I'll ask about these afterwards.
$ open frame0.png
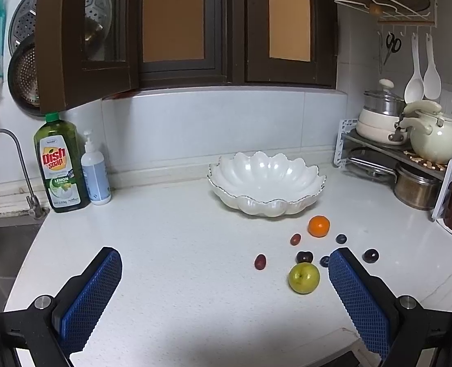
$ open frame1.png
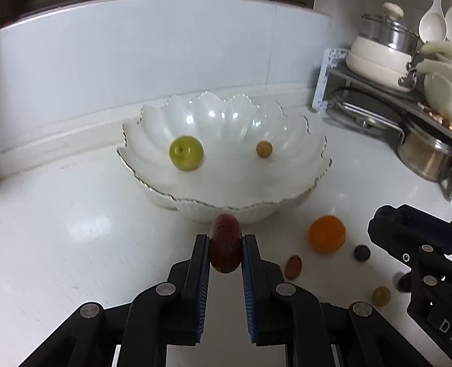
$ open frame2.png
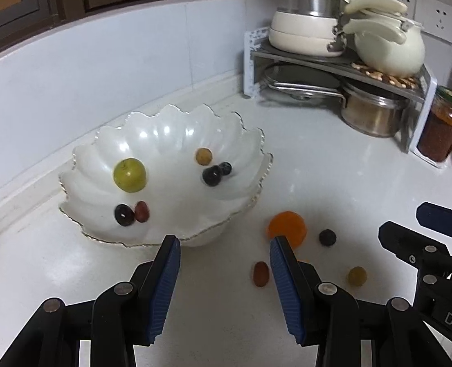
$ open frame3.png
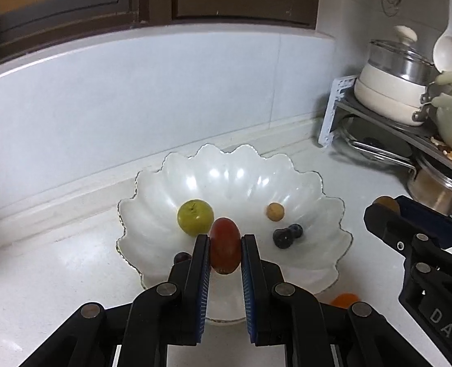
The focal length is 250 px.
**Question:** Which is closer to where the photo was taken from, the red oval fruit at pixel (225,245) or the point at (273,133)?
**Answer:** The red oval fruit at pixel (225,245).

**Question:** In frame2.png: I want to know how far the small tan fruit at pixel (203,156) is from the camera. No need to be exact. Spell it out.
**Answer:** Thirty-eight centimetres.

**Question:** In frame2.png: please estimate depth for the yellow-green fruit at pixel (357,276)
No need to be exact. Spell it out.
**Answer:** Twenty-four centimetres.

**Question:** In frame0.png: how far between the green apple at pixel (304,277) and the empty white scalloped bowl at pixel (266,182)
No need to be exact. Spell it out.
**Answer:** Thirty-eight centimetres.

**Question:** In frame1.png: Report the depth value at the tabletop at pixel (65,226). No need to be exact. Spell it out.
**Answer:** Twenty-seven centimetres.

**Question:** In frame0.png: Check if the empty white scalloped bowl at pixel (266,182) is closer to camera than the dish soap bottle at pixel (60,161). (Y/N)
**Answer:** N.

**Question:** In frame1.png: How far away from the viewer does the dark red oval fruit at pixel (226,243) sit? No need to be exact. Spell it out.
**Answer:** Twelve centimetres.

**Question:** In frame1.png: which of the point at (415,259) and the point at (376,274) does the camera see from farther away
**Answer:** The point at (376,274).

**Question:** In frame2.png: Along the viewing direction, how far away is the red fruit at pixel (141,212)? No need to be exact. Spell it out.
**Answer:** Thirty-one centimetres.

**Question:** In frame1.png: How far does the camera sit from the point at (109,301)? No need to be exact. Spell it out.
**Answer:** Twenty-one centimetres.

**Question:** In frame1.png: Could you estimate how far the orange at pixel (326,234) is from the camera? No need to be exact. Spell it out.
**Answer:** Twenty-six centimetres.

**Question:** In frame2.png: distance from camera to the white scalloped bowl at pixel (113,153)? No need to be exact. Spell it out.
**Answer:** Thirty-eight centimetres.

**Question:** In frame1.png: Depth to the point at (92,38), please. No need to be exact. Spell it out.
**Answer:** Thirty centimetres.

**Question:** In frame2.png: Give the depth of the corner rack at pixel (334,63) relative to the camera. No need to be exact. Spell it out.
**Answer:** Forty-two centimetres.

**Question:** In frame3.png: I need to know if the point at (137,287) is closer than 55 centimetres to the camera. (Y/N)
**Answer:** Y.

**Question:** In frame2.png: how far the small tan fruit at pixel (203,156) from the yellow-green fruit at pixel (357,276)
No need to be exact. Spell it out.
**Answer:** Twenty-seven centimetres.

